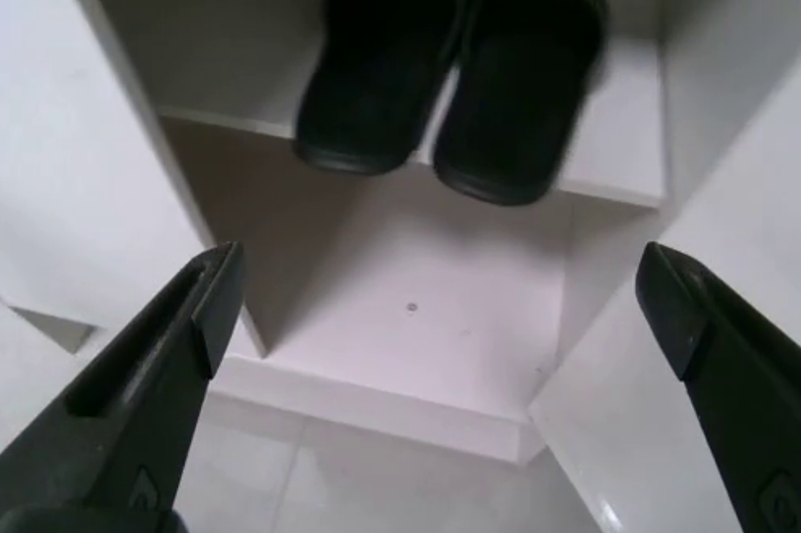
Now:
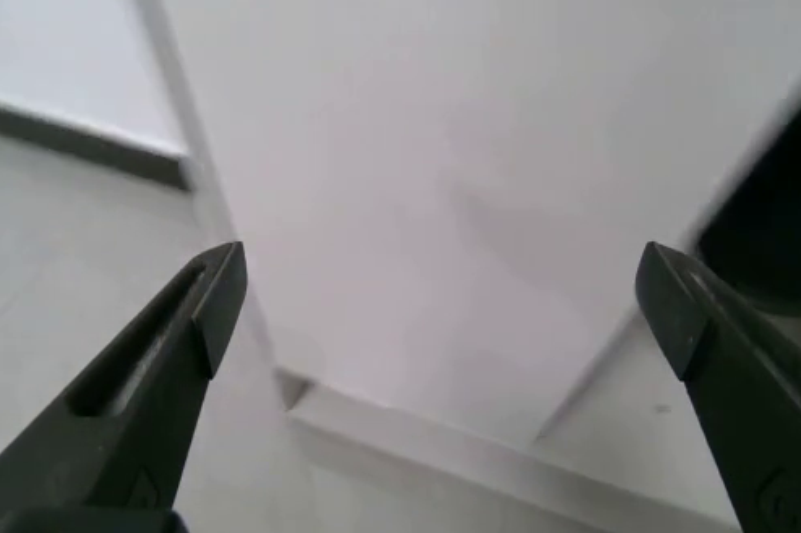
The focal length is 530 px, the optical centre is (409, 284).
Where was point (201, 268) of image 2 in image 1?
on the gripper
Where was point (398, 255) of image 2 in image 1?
out of view
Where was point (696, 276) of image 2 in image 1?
on the gripper
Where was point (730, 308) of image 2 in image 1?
on the gripper
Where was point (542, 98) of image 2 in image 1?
out of view
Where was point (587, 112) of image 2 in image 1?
out of view
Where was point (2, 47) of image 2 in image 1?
out of view
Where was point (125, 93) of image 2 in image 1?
out of view
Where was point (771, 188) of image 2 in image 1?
[403, 47]
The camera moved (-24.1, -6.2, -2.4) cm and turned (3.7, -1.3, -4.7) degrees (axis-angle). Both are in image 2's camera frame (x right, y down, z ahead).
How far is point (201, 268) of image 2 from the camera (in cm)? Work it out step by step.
Match in image 1: it moves with the camera, so can't triangulate
Depth ≈ 10.8 cm
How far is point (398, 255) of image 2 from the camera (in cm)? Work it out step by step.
Match in image 1: out of view, so can't triangulate
Depth ≈ 33.0 cm
